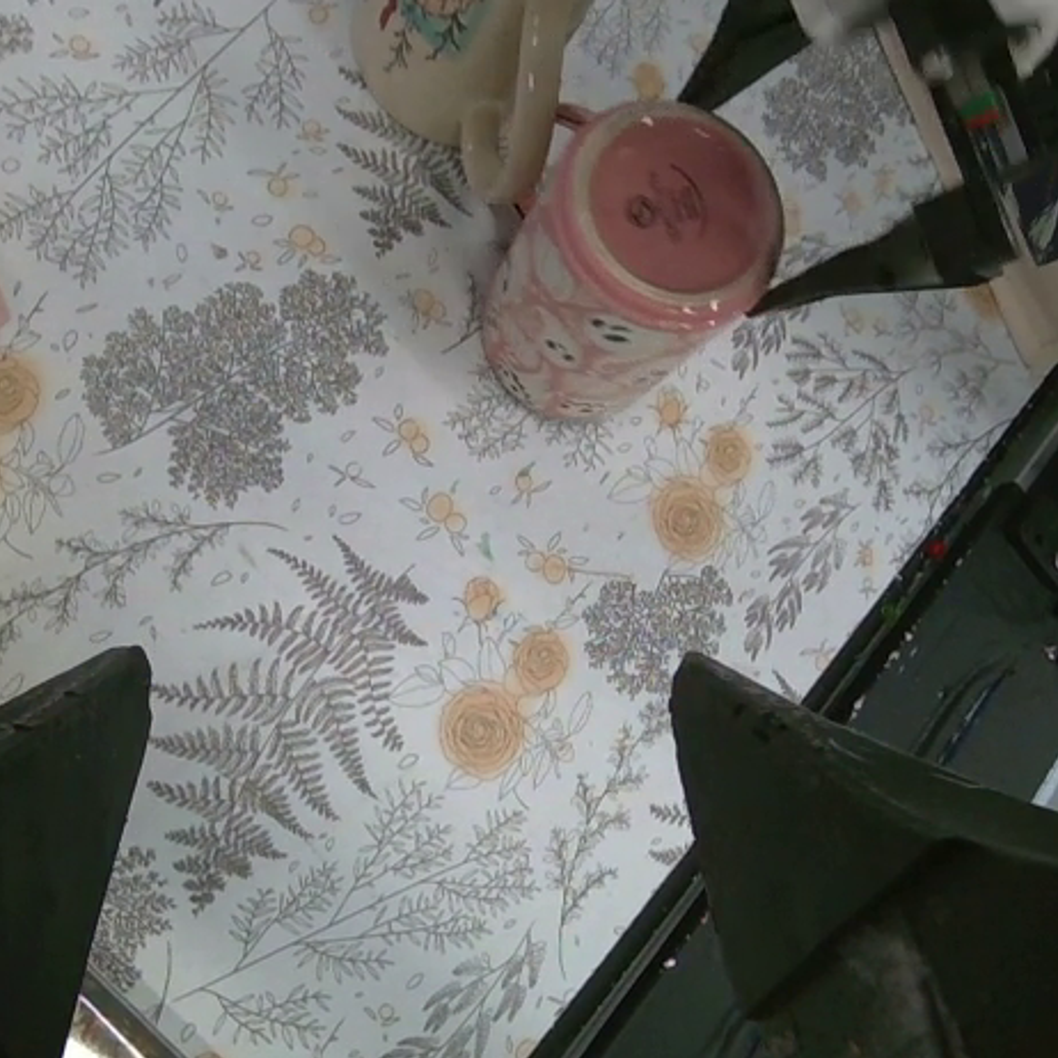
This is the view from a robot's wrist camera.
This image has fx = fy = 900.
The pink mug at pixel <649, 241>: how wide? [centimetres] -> about 8 centimetres
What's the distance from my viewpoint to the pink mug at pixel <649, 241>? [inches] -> about 12 inches
